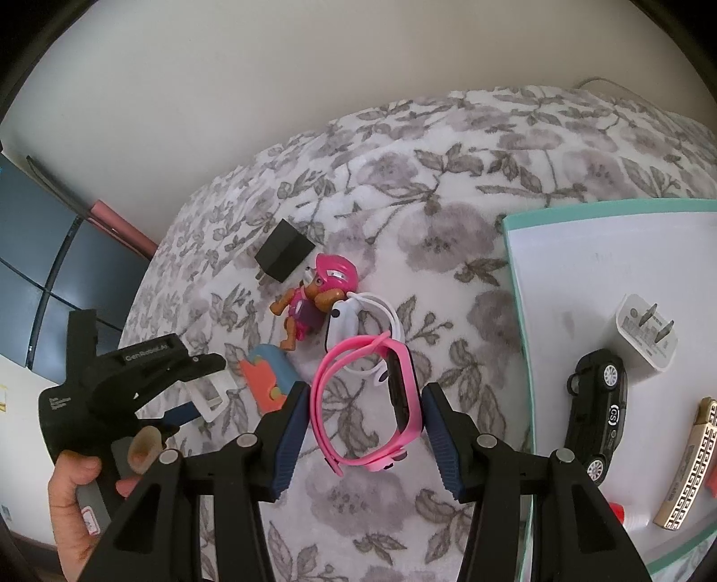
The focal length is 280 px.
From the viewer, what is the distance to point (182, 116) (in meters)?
0.419

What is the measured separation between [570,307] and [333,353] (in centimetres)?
14.2

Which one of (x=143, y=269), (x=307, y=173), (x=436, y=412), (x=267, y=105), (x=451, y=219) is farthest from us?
(x=143, y=269)

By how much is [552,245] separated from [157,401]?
1.630 ft

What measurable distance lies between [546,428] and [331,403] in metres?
0.142

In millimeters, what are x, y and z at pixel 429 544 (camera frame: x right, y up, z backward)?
(40, -137, -120)

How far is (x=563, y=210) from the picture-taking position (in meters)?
0.132

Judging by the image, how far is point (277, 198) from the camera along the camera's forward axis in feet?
1.141

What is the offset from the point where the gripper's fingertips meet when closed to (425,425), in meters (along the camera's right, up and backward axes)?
(0.024, -0.009, 0.023)

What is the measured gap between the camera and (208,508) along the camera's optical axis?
0.198 metres

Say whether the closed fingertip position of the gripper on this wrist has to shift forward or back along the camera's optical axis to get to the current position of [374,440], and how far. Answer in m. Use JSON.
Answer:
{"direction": "forward", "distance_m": 0.035}

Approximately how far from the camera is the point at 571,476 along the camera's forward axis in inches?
1.99

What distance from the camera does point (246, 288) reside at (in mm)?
292

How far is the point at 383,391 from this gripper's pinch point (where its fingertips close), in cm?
4.9

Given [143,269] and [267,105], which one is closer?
[267,105]

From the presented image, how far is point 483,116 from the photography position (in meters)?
0.234

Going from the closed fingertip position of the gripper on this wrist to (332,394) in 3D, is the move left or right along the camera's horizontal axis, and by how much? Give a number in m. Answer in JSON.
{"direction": "left", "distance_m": 0.023}

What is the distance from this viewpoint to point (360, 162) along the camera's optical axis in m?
0.285

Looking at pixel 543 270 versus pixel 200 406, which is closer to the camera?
pixel 543 270

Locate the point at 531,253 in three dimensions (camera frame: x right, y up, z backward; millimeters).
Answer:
(112, 42, -157)

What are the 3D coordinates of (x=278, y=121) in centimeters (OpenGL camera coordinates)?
(-17.1, 38.7, -43.1)

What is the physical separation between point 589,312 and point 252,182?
1.674ft

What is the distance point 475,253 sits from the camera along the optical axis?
0.182 meters

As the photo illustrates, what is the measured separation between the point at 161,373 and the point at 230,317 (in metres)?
0.140

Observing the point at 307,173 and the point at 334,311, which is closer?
the point at 334,311

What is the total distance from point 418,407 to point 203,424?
9.84 inches

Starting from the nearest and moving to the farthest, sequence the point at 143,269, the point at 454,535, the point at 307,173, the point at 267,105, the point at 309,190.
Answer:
the point at 454,535 < the point at 309,190 < the point at 307,173 < the point at 267,105 < the point at 143,269
